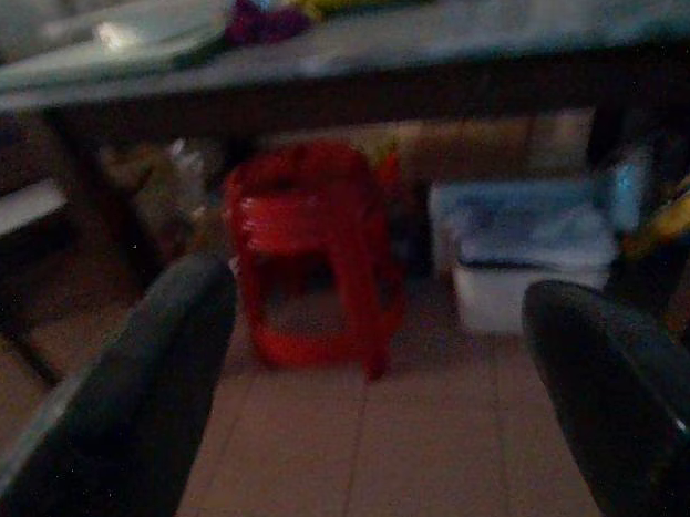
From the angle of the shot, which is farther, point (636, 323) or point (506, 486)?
point (506, 486)

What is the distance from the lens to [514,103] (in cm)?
51.8

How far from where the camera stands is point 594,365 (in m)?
0.075

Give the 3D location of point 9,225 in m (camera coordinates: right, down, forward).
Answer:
(-0.735, -0.073, 0.991)

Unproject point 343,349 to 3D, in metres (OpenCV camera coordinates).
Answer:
(-0.002, 0.190, 0.947)

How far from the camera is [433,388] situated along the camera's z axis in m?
0.970

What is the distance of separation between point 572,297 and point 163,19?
688 mm

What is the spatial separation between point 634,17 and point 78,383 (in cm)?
56.4

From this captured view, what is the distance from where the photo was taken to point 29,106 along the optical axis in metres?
0.638

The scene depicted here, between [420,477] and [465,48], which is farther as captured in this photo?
[420,477]

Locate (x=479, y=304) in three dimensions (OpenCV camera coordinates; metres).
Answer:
(0.298, 0.103, 0.997)

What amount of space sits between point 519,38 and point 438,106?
11.5 centimetres

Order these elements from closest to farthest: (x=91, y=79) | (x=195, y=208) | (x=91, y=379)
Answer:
1. (x=91, y=379)
2. (x=91, y=79)
3. (x=195, y=208)

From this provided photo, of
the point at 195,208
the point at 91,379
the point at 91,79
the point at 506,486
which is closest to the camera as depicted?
the point at 91,379

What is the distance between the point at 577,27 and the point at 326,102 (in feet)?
0.927

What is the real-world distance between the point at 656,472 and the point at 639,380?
0.48 inches

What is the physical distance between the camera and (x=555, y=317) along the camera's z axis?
9.0cm

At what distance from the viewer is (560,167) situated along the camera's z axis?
3.478ft

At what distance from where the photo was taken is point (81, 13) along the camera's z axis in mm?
1152

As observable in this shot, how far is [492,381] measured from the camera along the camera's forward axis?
962 mm

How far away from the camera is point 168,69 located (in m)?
0.564

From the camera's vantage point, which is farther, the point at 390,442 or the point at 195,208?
the point at 195,208

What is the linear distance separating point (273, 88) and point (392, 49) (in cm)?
15.9
